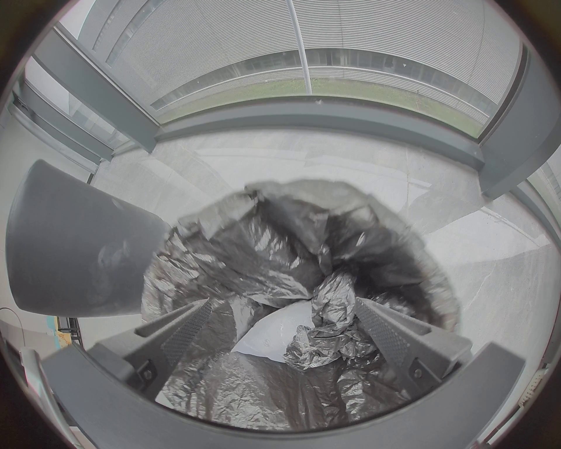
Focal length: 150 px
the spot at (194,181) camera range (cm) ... 43
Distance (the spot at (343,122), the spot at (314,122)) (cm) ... 8
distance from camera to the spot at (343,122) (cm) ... 33
